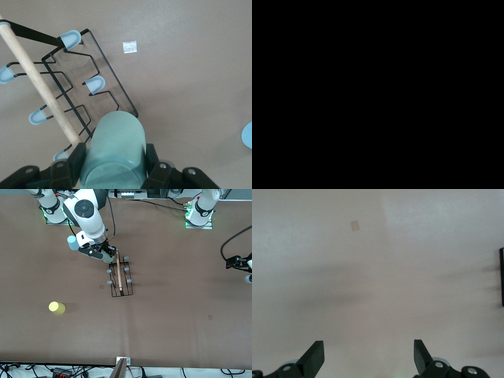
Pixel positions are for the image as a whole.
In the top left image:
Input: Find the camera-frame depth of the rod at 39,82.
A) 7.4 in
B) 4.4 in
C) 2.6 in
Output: A)
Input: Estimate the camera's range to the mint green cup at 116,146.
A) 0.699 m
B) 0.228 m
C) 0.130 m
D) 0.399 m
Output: C)
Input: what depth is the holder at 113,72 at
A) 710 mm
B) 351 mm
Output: B)
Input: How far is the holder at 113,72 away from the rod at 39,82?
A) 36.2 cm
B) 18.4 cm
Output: B)
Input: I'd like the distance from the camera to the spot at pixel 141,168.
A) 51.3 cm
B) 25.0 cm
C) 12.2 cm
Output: C)
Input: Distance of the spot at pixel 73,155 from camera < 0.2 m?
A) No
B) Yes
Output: B)
